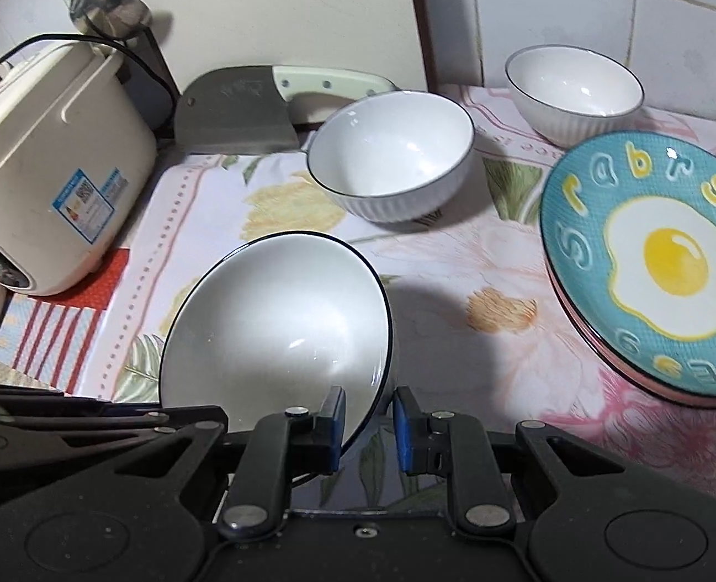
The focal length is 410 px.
1. Depth estimate for the smaller white bowl at pixel (x=573, y=91), please. Measure in inches. Format: JSON
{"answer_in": 11.8}
2. How far into the scene is the ribbed white bowl at pixel (x=391, y=155), counting from the camera? Measure in inches. Format: JSON
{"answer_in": 12.5}
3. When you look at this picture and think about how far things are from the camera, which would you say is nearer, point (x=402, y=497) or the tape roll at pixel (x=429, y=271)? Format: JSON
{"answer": null}
4. I wonder if point (x=653, y=288) is further away from the camera than the cleaver. Format: JSON
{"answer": false}
5. Find the cream rice cooker. Give the pixel, then the depth in inches. Format: JSON
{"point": [35, 166], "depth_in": 10.4}
